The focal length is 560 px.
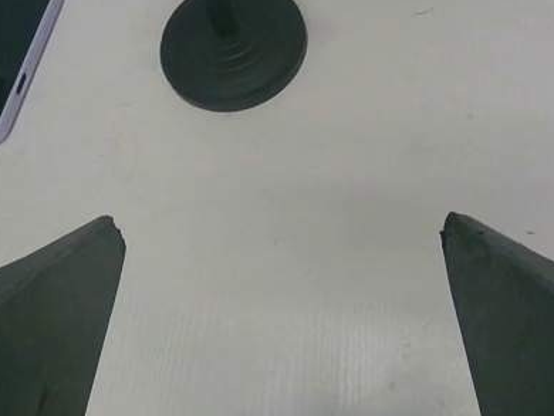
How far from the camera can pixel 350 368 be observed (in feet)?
1.06

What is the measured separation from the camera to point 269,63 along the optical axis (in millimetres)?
387

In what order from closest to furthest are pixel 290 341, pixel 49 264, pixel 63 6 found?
pixel 49 264 < pixel 290 341 < pixel 63 6

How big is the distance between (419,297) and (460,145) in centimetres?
10.2

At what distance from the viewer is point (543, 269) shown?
103mm

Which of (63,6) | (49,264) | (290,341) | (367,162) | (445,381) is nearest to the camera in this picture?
(49,264)

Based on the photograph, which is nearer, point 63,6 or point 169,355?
point 169,355

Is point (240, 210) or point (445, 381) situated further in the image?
point (240, 210)

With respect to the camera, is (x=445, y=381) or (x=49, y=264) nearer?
(x=49, y=264)

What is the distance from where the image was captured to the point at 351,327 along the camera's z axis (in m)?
0.33

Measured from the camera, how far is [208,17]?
401mm

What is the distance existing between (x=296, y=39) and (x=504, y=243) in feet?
0.99

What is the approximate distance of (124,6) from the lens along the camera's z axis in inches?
17.68

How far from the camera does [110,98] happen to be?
420 millimetres

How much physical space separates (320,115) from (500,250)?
0.909 feet

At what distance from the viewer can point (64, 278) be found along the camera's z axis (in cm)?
11.4

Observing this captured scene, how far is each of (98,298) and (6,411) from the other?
43mm

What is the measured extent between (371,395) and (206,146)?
194mm

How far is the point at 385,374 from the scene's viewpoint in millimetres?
319

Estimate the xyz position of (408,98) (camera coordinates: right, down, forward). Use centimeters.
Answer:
(9.0, -7.5, 37.1)

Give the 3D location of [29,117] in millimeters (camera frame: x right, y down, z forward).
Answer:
(-193, -71, 430)

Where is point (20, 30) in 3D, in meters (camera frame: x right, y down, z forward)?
(-0.211, -0.146, 0.446)

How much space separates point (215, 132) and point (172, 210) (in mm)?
63
